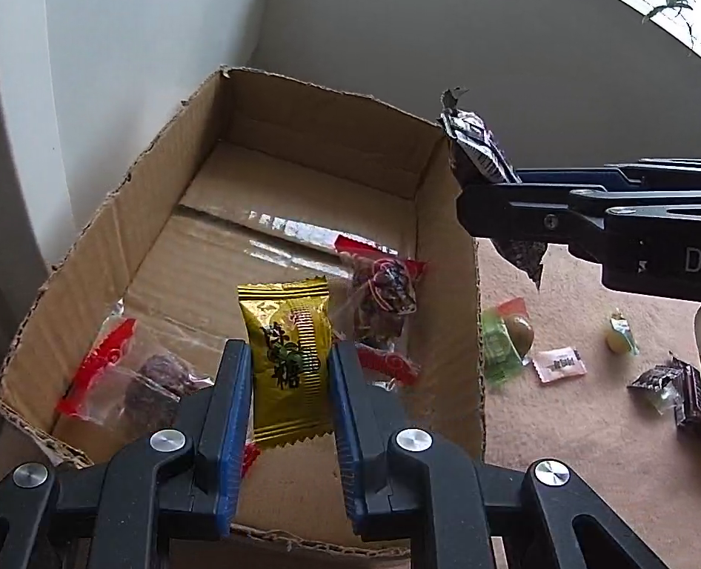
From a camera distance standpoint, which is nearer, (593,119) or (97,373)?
(97,373)

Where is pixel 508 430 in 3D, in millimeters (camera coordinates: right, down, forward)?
(89, 82, 236)

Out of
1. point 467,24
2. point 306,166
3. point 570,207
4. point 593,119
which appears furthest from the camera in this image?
point 593,119

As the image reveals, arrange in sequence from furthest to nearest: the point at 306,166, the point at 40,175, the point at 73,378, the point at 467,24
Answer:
the point at 467,24
the point at 306,166
the point at 73,378
the point at 40,175

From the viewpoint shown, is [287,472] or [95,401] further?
[287,472]

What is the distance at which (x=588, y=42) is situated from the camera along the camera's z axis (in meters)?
0.659

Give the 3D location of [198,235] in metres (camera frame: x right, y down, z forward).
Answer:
(-0.087, -0.027, 0.250)

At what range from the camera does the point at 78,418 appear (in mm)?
159

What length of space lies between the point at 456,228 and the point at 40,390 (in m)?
0.215

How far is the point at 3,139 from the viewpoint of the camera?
0.376 feet

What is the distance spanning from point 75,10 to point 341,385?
0.176 meters

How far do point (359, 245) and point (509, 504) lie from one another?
0.194 m

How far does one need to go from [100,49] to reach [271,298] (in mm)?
158

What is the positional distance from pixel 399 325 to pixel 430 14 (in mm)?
626

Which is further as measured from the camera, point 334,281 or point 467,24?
point 467,24

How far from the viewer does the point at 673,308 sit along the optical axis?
0.365 m

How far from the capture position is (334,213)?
0.295 meters

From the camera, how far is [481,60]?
707 millimetres

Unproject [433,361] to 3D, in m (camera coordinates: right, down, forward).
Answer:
(0.040, 0.037, 0.215)

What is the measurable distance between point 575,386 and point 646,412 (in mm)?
75

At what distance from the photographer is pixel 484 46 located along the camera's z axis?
68.8 centimetres

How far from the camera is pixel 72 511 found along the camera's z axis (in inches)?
2.39

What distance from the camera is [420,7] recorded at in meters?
0.642
